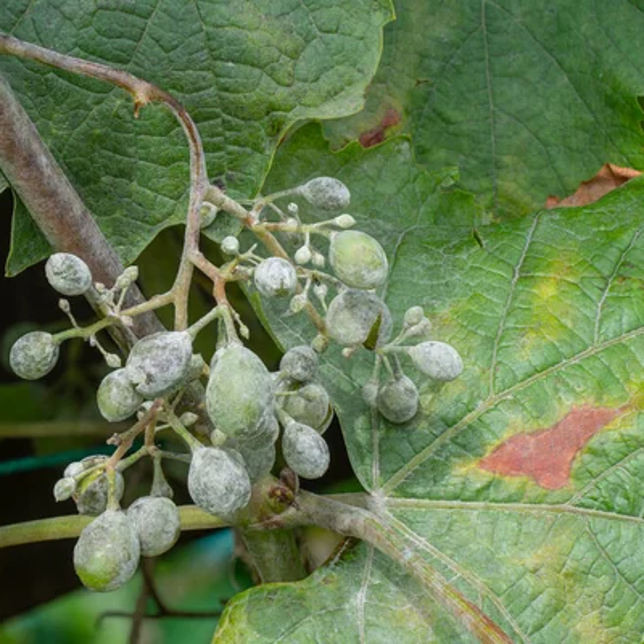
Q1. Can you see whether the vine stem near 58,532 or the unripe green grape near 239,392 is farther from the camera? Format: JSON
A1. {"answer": "vine stem"}

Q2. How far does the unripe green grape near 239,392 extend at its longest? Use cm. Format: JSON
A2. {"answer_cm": 1.3}

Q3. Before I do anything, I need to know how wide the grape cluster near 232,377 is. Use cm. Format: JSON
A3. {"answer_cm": 6.1}

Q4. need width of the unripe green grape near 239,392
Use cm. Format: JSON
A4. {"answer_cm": 0.9}

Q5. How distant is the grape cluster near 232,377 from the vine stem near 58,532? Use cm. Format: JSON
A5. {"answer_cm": 6.8}

